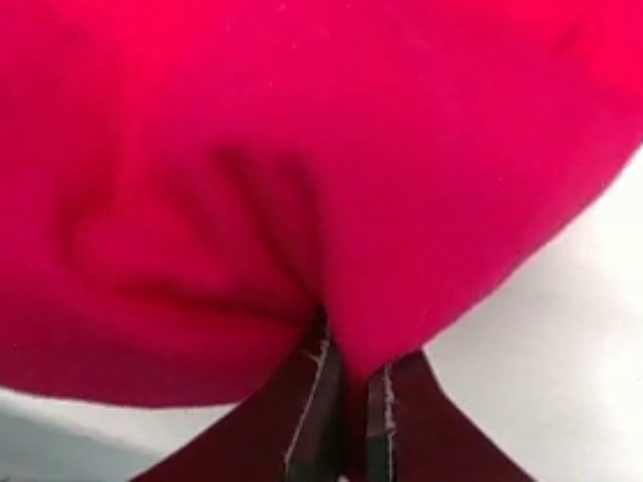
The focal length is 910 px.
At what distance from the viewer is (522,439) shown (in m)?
0.27

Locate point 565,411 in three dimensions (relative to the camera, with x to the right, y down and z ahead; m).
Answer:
(0.075, 0.052, 0.270)

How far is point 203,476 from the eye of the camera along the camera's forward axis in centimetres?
8.2

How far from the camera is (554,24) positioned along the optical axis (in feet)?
0.76

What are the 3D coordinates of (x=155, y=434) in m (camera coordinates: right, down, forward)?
(-0.053, 0.063, 0.298)

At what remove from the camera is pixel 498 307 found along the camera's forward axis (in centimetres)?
27.0

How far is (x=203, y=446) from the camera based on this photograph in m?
0.09

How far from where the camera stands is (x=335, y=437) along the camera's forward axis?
93 millimetres

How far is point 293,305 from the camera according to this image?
162 mm

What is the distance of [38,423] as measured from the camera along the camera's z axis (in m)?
0.31

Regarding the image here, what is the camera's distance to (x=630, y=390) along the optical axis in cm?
26.6
